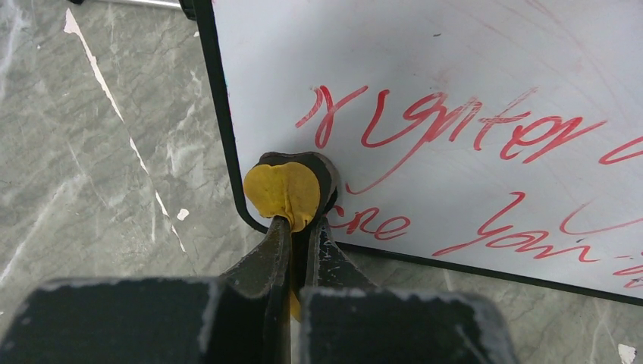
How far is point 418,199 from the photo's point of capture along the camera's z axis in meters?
0.141

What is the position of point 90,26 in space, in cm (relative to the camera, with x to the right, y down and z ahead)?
(-16.0, -10.9, 22.5)

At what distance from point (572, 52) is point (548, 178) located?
49 mm

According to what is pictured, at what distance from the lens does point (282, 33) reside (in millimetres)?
103

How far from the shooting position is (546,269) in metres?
0.159

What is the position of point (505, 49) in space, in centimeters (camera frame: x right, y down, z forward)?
(5.5, -4.0, 9.6)

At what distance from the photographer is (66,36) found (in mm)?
224

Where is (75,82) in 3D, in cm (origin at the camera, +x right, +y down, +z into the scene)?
(-16.3, -6.8, 21.5)

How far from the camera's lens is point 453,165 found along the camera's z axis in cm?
12.7

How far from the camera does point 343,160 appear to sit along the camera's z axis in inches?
5.26

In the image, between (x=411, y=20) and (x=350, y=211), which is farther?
(x=350, y=211)

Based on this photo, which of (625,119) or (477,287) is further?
(477,287)

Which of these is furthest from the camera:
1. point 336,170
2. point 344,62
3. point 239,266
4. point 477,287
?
point 477,287

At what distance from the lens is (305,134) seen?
12.8 centimetres

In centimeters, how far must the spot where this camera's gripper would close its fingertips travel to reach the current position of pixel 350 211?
2.1

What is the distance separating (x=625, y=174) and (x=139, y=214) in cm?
23.0

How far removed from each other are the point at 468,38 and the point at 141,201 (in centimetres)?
18.8

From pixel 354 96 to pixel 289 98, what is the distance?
23 mm

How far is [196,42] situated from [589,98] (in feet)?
0.703

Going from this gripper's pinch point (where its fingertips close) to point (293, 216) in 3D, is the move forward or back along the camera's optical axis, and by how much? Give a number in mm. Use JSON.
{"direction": "back", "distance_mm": 22}

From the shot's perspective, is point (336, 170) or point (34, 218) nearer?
point (336, 170)

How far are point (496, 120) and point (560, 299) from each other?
4.71 inches

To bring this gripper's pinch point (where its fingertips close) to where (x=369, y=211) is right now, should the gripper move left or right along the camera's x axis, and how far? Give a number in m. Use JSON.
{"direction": "right", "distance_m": 0.029}

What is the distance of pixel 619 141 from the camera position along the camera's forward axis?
10.9cm

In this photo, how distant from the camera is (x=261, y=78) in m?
0.114

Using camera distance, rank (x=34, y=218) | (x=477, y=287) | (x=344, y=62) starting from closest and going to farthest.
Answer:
(x=344, y=62) < (x=477, y=287) < (x=34, y=218)

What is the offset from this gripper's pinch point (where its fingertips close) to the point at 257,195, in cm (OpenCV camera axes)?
(-1.9, -1.3, -1.9)
